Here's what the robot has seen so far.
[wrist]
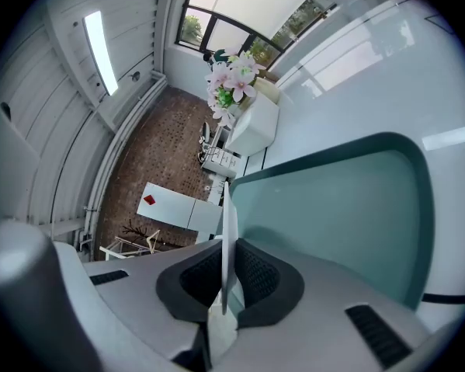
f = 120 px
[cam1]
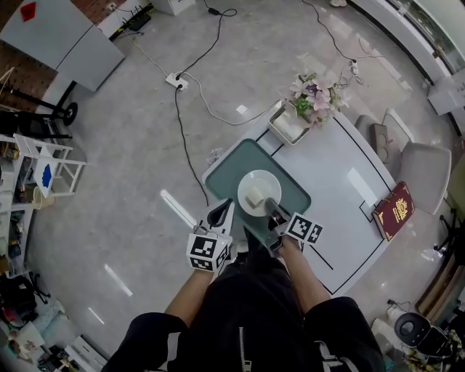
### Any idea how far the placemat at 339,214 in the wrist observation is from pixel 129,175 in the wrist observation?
115.8 in

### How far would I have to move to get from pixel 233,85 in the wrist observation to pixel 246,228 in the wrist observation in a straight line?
11.9 in

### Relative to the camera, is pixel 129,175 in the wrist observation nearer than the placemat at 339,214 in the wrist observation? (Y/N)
N

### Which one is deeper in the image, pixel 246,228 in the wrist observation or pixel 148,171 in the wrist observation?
pixel 148,171 in the wrist observation

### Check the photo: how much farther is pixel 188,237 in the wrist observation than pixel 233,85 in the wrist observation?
85.7 in

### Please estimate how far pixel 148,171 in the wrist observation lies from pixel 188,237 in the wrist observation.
64.5 in

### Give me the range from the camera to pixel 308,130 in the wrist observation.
5.9 in

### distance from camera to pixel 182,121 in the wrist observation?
99.2 in

